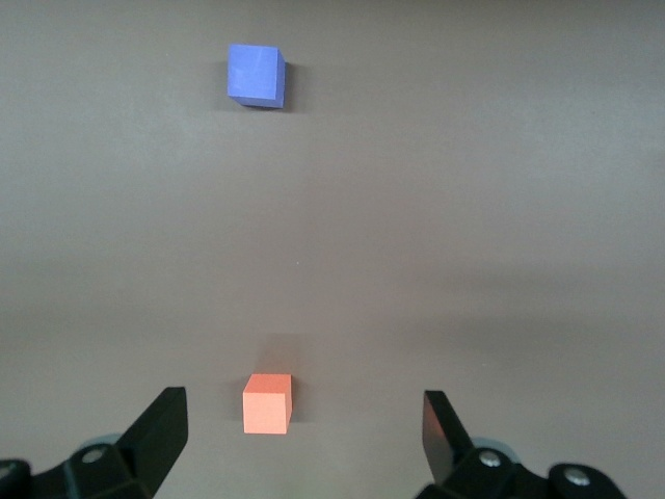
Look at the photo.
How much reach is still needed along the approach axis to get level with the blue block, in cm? 35
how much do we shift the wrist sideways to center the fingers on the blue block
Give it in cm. 8 to the left
